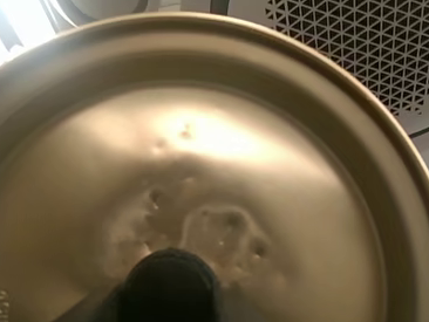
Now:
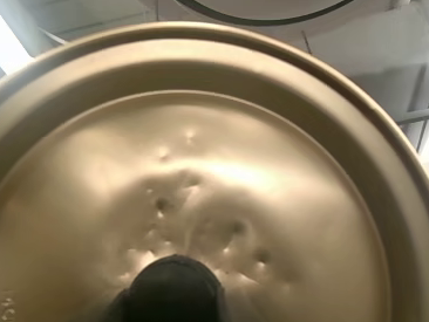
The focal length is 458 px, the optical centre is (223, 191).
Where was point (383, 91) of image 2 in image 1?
out of view
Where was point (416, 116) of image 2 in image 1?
out of view
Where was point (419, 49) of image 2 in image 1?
out of view
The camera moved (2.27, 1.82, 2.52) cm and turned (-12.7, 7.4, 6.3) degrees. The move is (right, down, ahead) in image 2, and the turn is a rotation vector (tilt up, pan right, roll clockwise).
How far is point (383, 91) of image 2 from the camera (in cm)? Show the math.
Match in image 1: out of view, so can't triangulate
Depth ≈ 176.5 cm
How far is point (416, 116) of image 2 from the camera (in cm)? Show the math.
Match in image 1: out of view, so can't triangulate
Depth ≈ 189.7 cm
